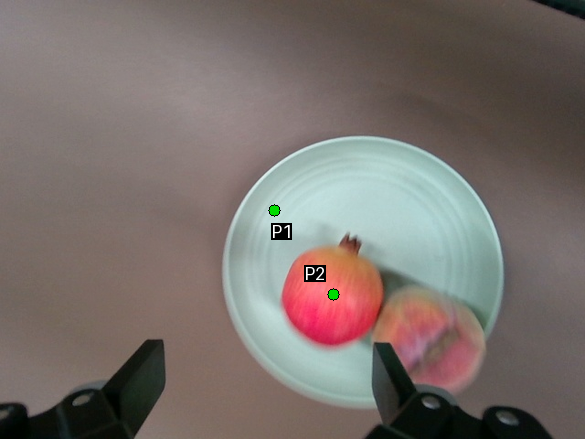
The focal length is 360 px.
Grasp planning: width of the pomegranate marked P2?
About 7.9 centimeters.
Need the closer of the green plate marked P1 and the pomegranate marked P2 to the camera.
The pomegranate.
